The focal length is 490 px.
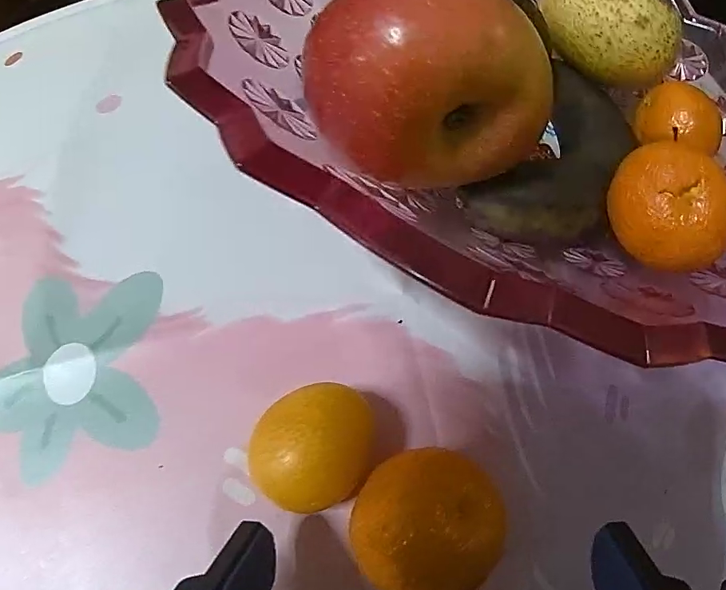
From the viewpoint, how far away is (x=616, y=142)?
176 mm

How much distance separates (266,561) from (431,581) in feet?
0.128

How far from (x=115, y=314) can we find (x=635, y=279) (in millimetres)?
168

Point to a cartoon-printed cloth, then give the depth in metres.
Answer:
[128, 306], 0.153 metres

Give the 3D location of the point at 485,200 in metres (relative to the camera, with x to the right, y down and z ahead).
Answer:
(0.036, -0.030, 0.146)

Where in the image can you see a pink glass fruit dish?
(671, 331)

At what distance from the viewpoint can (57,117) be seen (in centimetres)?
19.2

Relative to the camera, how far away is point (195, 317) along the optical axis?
0.505ft

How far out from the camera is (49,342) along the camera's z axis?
0.475 ft

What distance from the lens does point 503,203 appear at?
0.475 feet

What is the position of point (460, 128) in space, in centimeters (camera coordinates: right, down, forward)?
(2.4, -4.4, 12.1)

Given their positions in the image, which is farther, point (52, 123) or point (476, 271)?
point (52, 123)

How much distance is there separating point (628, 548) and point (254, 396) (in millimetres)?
110

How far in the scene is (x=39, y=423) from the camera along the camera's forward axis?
0.434 ft

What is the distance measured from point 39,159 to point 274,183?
0.522ft

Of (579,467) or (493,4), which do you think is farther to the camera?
(579,467)

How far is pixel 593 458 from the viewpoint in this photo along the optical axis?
146 mm

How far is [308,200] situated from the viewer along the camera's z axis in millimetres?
97

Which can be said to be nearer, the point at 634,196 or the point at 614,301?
the point at 614,301
